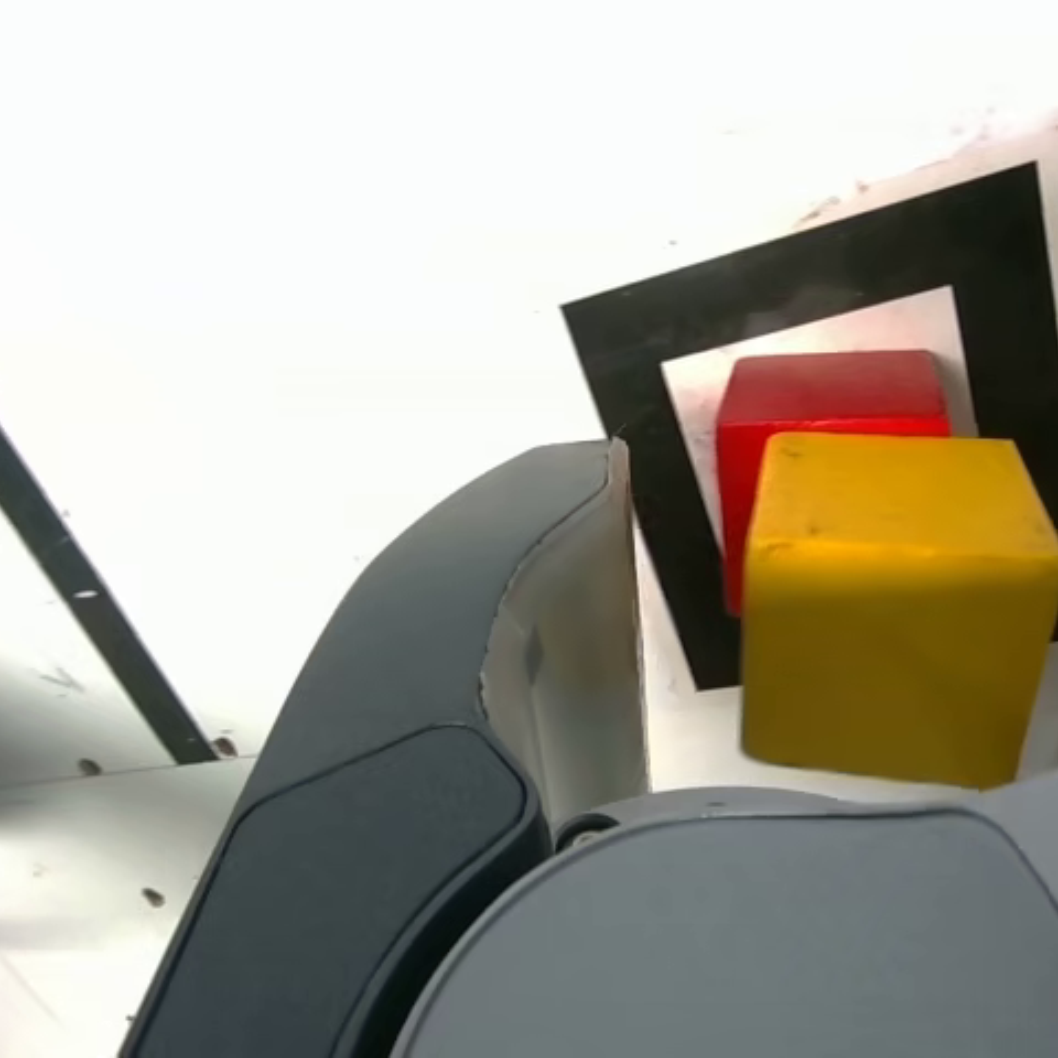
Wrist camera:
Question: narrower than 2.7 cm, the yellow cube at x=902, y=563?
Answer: no

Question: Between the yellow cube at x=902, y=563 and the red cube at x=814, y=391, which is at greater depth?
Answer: the red cube

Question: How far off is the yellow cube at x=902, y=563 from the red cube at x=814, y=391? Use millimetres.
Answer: 58 mm

